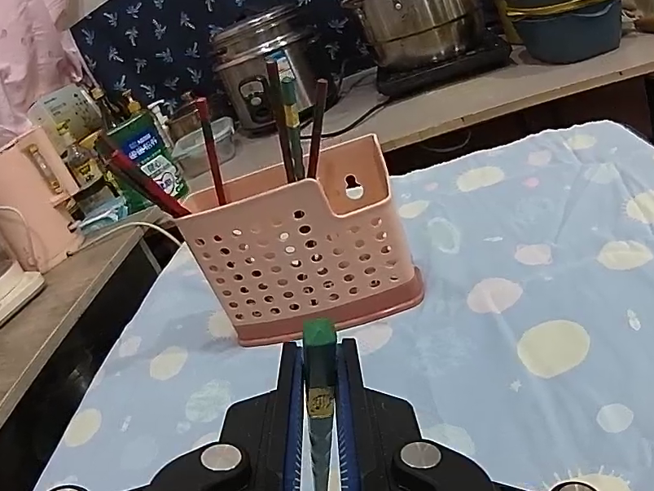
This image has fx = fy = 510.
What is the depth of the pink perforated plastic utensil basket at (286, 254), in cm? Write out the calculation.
Real size ≈ 18.0 cm
Edge pixels: (209, 281), (398, 217)
Size in the image = √((398 - 209)² + (281 - 217)²) = 200 px
Depth = focal length · real size / size in the image = 510 · 18.0 / 200 = 45.9 cm
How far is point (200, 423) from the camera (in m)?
0.41
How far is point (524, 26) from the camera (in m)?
0.81
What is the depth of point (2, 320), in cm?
69.6
